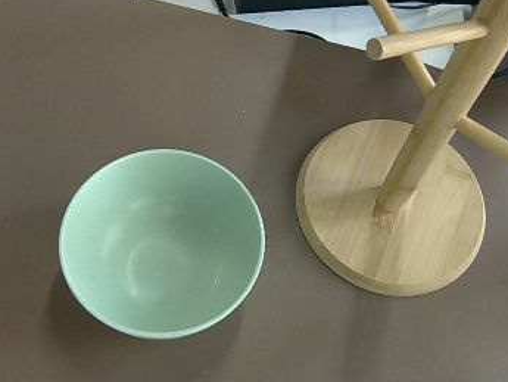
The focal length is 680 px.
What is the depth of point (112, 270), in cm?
47.5
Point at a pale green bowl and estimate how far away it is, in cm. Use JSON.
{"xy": [161, 241], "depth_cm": 49.4}
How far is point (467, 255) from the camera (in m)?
0.518
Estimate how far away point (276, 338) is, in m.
0.483
